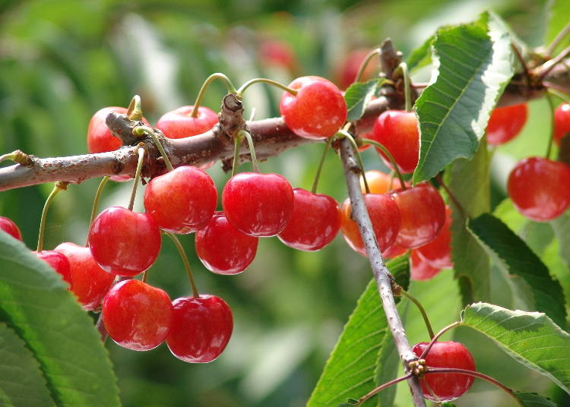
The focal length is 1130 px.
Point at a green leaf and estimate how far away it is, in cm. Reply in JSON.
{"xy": [460, 93], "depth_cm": 36.5}
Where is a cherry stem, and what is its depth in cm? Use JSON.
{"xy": [45, 210], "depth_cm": 36.7}
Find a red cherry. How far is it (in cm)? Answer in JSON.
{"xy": [124, 241], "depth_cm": 33.7}
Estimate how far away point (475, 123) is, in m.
0.356
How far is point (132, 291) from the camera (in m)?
0.350
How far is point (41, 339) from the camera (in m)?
0.308
